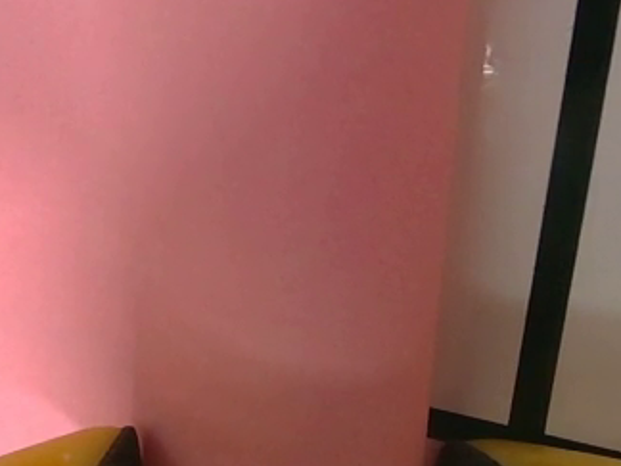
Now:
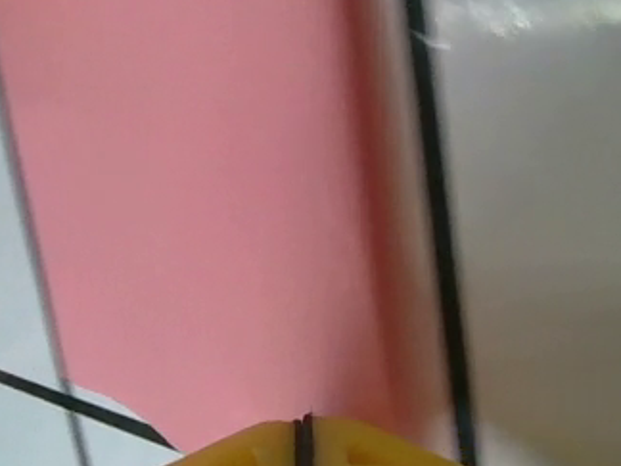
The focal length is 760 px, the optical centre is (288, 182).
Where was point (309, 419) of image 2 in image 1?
on the gripper
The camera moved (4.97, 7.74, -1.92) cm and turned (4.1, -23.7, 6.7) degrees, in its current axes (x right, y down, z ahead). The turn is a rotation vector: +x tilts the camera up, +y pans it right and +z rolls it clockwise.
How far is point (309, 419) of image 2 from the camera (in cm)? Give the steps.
In image 1: it moves with the camera, so can't triangulate
Depth by eye ≈ 8.9 cm
